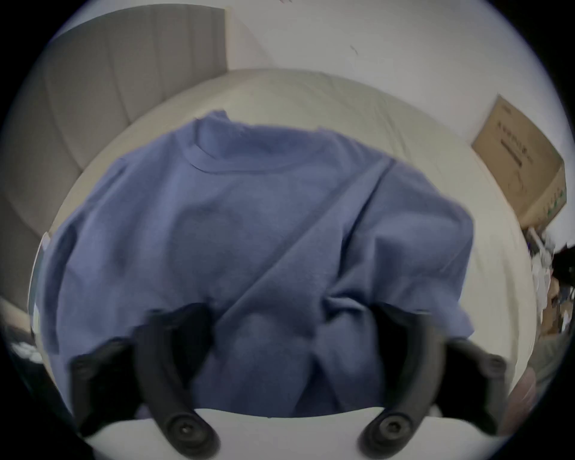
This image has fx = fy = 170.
Which is closer: point x=320, y=251, point x=226, y=149?
Answer:
Point x=320, y=251
How far is point x=355, y=251 from me, looking through this camera? Report lengths in cm. A rough figure will do.
Answer:
14 cm
Depth reading at point x=193, y=94? Report lengths in cm. A rough figure will do.
Answer:
35 cm
Camera-to-point x=360, y=259 range? Report lengths in cm. A rough figure will do.
Answer:
14 cm
